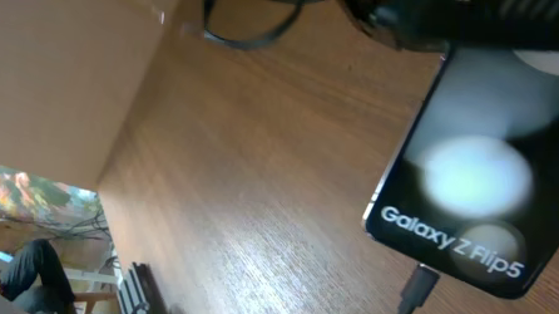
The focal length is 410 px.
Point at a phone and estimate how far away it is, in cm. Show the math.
Location: (509, 155)
Endpoints: (445, 272), (551, 74)
Span in the image = sqrt((551 - 445)**2 + (272 - 74)**2) = 225 px
Real span ~ 8.8 cm
Depth = focal length * real span / span in the image = 410 * 8.8 / 225 = 16.0 cm
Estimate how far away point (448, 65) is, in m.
0.168
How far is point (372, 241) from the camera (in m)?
0.310
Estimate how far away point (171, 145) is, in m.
0.645
